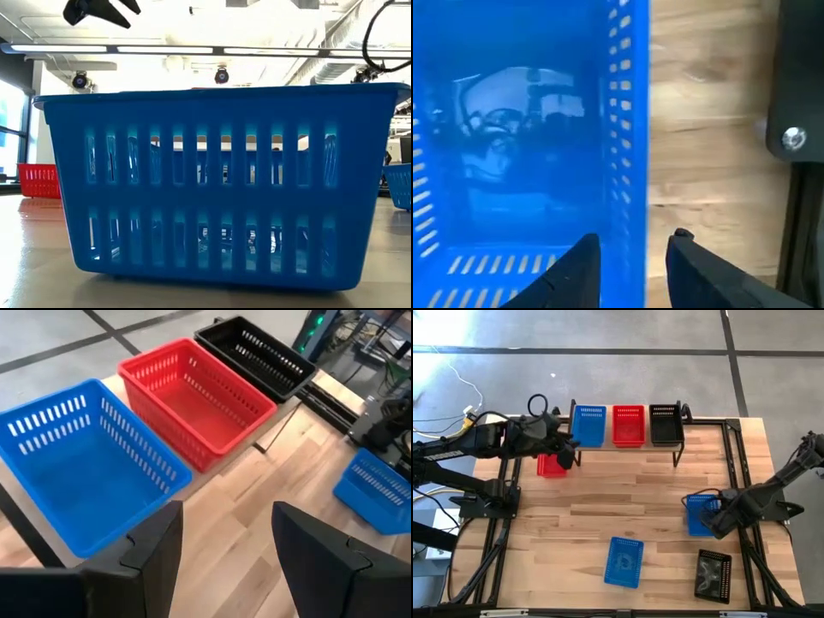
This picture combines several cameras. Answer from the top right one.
I want to touch the blue basket at pixel [481, 157]. How should I move, in my own frame (cm)?
left 7.2, up 1.1, forward 7.0
